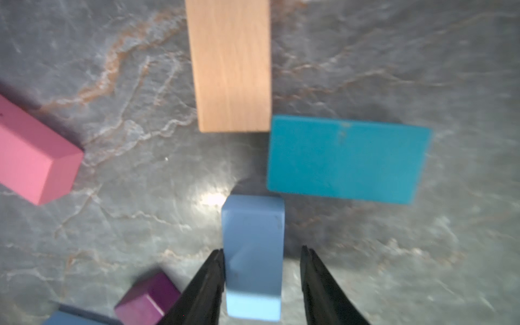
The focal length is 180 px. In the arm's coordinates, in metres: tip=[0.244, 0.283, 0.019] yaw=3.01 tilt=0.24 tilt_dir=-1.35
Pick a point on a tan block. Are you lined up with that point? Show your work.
Tan block: pixel (231, 64)
Spot straight below the gripper: (261, 263)
Offset right in the image ≈ -0.011 m
Offset up in the image ≈ 0.086 m
Image right, in the arm's axes = (cos(yaw), sin(yaw)) = (cos(3.01), sin(3.01)) = (-0.991, 0.131)
Image up, in the arm's axes = (-sin(yaw), cos(yaw)) = (-0.131, -0.991)
Move = offset right * image right + offset up * image up = -0.011 * (-0.991, 0.131) + 0.086 * (-0.131, -0.991) = (0.000, -0.087) m
Goal = tip + move = (0.244, 0.283) + (0.000, -0.087) = (0.244, 0.196) m
Distance to move = sqrt(0.000^2 + (-0.087)^2) = 0.087 m
Lined up (within 0.02 m)? 0.087 >= 0.02, so no
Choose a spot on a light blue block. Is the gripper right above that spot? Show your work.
Light blue block: pixel (252, 253)
Spot straight below the gripper: (261, 263)
Offset right in the image ≈ -0.003 m
Offset up in the image ≈ 0.010 m
Image right, in the arm's axes = (cos(yaw), sin(yaw)) = (cos(3.01), sin(3.01)) = (-0.991, 0.131)
Image up, in the arm's axes = (-sin(yaw), cos(yaw)) = (-0.131, -0.991)
Move = offset right * image right + offset up * image up = -0.003 * (-0.991, 0.131) + 0.010 * (-0.131, -0.991) = (0.002, -0.010) m
Goal = tip + move = (0.244, 0.283) + (0.002, -0.010) = (0.246, 0.273) m
Distance to move = sqrt(0.002^2 + (-0.010)^2) = 0.010 m
Lined up (within 0.02 m)? 0.010 < 0.02, so yes
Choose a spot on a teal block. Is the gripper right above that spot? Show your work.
Teal block: pixel (345, 160)
Spot straight below the gripper: (261, 263)
Offset right in the image ≈ 0.033 m
Offset up in the image ≈ 0.054 m
Image right, in the arm's axes = (cos(yaw), sin(yaw)) = (cos(3.01), sin(3.01)) = (-0.991, 0.131)
Image up, in the arm's axes = (-sin(yaw), cos(yaw)) = (-0.131, -0.991)
Move = offset right * image right + offset up * image up = 0.033 * (-0.991, 0.131) + 0.054 * (-0.131, -0.991) = (-0.040, -0.049) m
Goal = tip + move = (0.244, 0.283) + (-0.040, -0.049) = (0.204, 0.234) m
Distance to move = sqrt((-0.040)^2 + (-0.049)^2) = 0.063 m
Lined up (within 0.02 m)? 0.063 >= 0.02, so no
